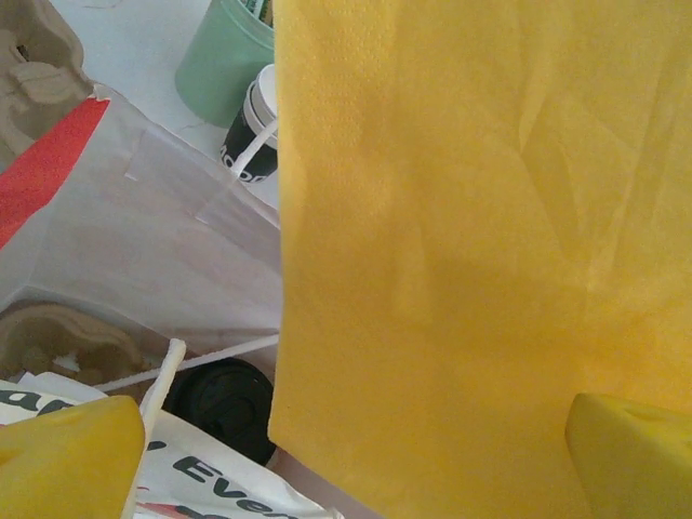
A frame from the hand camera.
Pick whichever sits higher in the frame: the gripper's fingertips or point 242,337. Point 242,337
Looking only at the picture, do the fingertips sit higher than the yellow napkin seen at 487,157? No
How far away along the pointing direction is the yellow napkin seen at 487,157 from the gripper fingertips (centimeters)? 3.2 cm
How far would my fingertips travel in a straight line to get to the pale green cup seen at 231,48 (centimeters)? 44.8 cm
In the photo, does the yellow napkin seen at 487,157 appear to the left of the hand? No
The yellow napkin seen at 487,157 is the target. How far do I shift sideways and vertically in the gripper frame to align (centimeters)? Right 3.1 cm and up 5.0 cm
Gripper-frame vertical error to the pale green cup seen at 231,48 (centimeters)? Up 7.9 cm
